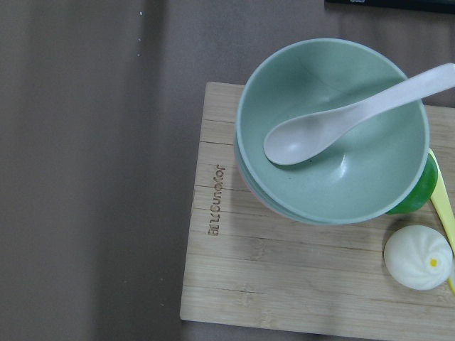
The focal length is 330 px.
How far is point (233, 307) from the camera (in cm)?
32.0
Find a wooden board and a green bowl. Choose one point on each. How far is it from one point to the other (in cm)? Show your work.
Wooden board: at (263, 269), depth: about 32.3 cm
Green bowl: at (352, 182), depth: about 26.5 cm
Gap across the image: about 11.0 cm
Depth gap = 32.3 - 26.5 = 5.8 cm
Distance = sqrt(gap across the image^2 + depth gap^2) = sqrt(11.0^2 + 5.8^2) = 12.4 cm
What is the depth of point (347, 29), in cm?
35.7
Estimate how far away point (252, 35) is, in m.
0.356
